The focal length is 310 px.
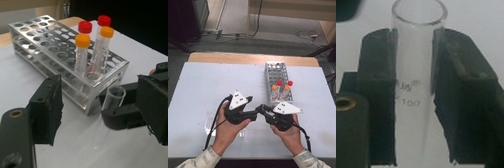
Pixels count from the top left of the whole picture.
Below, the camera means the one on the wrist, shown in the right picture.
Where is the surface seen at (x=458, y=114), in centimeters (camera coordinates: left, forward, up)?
(-1.0, 8.1, -0.7)

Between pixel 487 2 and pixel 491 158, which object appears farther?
pixel 487 2

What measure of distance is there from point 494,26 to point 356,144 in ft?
0.87

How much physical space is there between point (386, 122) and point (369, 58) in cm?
1.9

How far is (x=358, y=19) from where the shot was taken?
0.986ft

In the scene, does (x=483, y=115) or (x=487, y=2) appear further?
(x=487, y=2)

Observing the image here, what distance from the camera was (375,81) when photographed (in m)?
0.07

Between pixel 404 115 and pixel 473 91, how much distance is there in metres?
0.03

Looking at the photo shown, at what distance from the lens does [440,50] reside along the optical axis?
0.293 ft

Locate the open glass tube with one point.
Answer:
(417, 65)

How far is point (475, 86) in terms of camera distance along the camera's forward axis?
78mm

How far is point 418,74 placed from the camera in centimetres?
9.0

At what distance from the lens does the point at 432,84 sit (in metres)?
0.09

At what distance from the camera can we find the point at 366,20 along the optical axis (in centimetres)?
30.0

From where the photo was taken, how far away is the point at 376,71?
0.08 meters

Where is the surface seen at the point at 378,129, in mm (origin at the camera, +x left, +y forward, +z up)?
(10, 78, -11)

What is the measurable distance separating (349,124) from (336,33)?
9.31 inches
